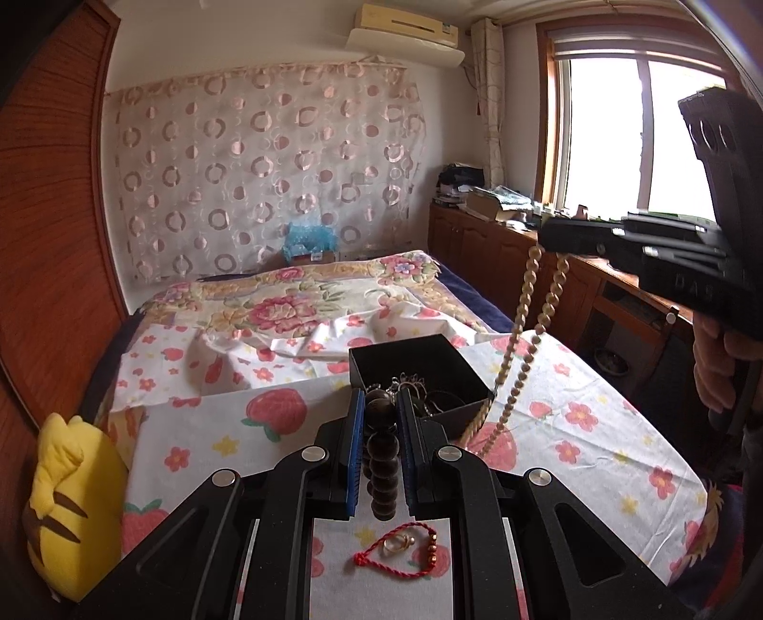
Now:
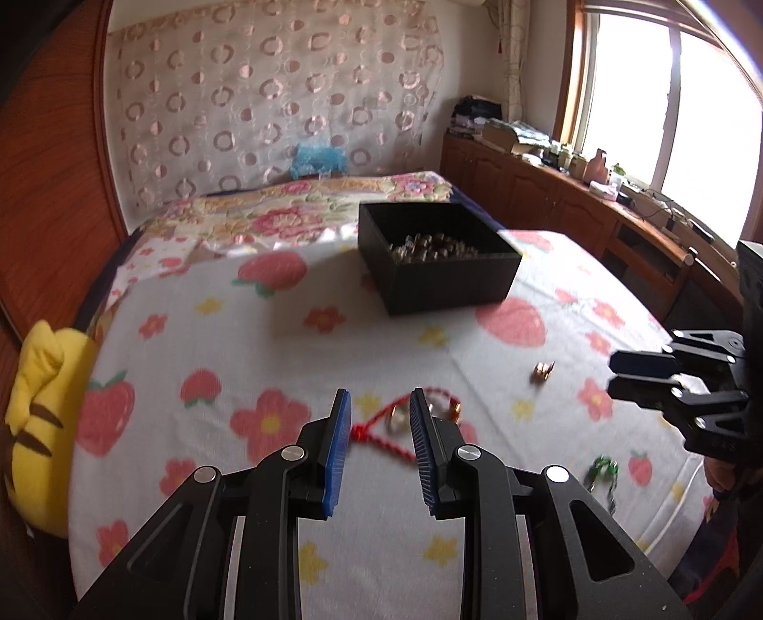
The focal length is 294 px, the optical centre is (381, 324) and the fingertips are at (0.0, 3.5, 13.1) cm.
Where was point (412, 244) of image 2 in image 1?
[398, 385]
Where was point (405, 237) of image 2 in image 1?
[391, 378]
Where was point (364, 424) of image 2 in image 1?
[363, 552]
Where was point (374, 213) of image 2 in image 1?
[359, 359]
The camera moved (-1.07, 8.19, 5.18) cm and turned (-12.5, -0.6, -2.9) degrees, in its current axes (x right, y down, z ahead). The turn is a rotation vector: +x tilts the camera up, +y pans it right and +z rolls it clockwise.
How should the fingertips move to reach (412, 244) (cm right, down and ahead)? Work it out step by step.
In image 1: (398, 385)
Lens distortion: small
Corrected for the turn = (398, 385) rotated by (12.5, 0.6, 2.9) degrees = (399, 321)
Disparity in y = 321 − 244 = 77 px
Pixels from centre = 321 − 324 = -3 px
Depth = (focal length × move down − pixels from centre × move ahead) ÷ disparity = (294 × 8.19 − (-3) × 5.18) ÷ 77 = (2407.86 − (-15.54)) ÷ 77 = 2423.4 ÷ 77 = 31.5 cm
Right of the camera ≈ 3.5 cm
Down from the camera ≈ -8.8 cm
From the fingertips = (right, down, depth) − fingertips = (3.5, -8.8, 31.5) − (0.0, 3.5, 13.1) = (3.5, -12.3, 18.4) cm
Would the fingertips close on that exact spot? no
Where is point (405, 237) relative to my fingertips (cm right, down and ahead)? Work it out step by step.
In image 1: (391, 378)
Lens distortion: small
Corrected for the turn = (391, 378) rotated by (12.5, 0.6, 2.9) degrees = (393, 314)
Disparity in y = 314 − 237 = 77 px
Pixels from centre = 314 − 324 = -10 px
Depth = (focal length × move down − pixels from centre × move ahead) ÷ disparity = (294 × 8.19 − (-10) × 5.18) ÷ 77 = (2407.86 − (-51.8)) ÷ 77 = 2459.66 ÷ 77 = 31.9 cm
Right of the camera ≈ 2.7 cm
Down from the camera ≈ -9.8 cm
From the fingertips = (right, down, depth) − fingertips = (2.7, -9.8, 31.9) − (0.0, 3.5, 13.1) = (2.7, -13.3, 18.8) cm
Would the fingertips close on that exact spot? no
